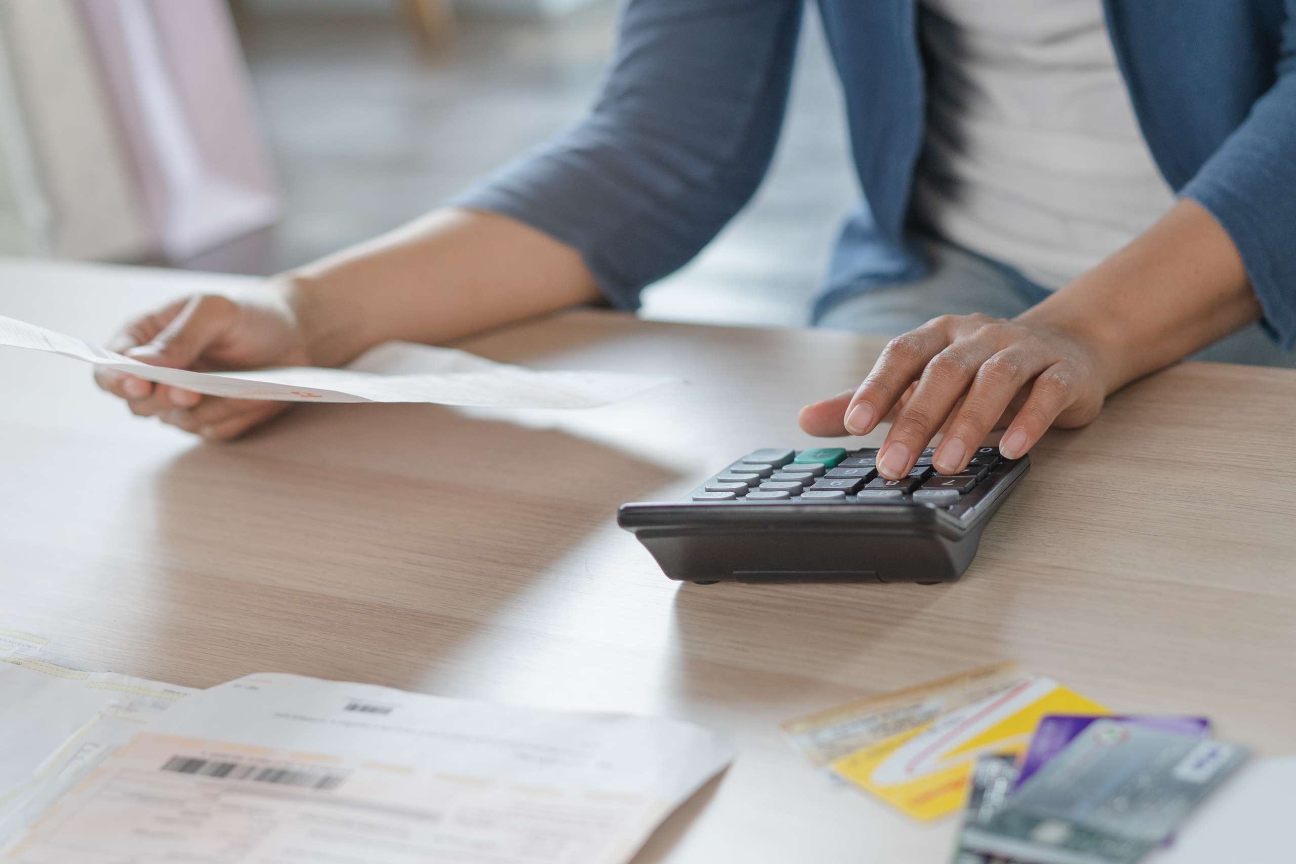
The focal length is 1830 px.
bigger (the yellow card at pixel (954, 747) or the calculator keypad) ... The calculator keypad.
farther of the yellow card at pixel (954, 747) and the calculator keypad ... The calculator keypad.
